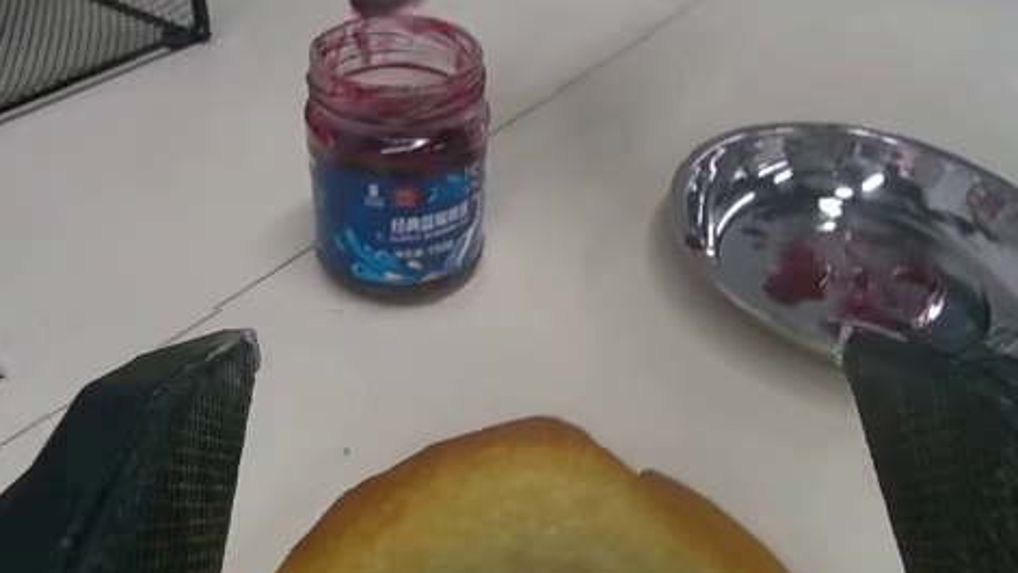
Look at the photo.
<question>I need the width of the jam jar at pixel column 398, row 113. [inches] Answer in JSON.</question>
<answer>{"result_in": 2.0}</answer>
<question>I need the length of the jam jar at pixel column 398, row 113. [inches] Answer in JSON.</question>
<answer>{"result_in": 3.5}</answer>
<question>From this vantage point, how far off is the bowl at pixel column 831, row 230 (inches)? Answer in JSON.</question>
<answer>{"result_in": 12.6}</answer>
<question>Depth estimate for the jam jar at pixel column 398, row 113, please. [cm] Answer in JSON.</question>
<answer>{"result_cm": 24.3}</answer>
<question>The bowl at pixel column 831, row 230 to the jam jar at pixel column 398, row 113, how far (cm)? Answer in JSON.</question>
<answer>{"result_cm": 17.4}</answer>
